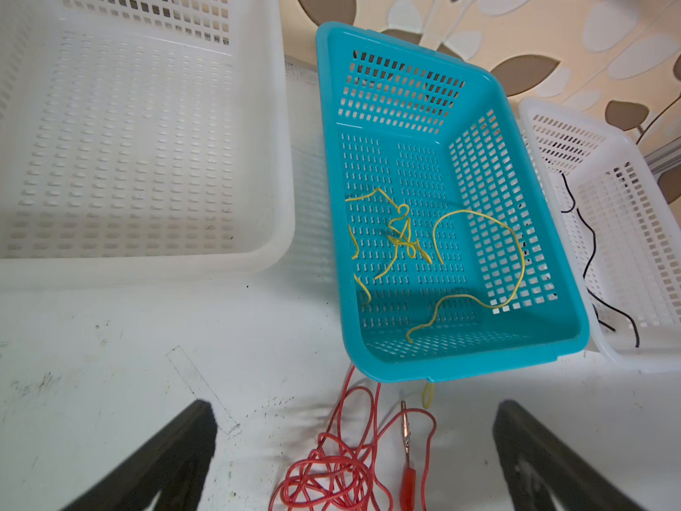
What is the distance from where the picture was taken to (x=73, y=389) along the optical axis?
232 mm

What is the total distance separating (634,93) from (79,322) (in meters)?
0.832

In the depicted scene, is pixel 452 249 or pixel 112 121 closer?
pixel 112 121

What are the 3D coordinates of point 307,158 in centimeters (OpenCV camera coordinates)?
(-4.1, -11.8, 37.2)

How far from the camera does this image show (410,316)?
1.094 feet

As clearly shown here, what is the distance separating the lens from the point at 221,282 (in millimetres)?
289

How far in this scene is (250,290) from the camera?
29.4 cm

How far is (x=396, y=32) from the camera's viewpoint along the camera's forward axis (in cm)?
41.2

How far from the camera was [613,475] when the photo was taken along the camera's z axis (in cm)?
34.1

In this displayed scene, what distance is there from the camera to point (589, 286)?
1.443ft

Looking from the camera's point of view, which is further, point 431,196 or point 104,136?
point 431,196

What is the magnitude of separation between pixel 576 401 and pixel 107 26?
72.0 centimetres

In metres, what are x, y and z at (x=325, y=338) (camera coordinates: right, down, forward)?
(-0.014, 0.081, 0.299)

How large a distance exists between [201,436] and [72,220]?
27.5cm

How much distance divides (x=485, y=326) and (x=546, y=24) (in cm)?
41.1

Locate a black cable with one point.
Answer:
(594,236)

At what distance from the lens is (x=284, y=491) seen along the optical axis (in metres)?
0.232

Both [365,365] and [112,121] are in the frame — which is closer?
[365,365]
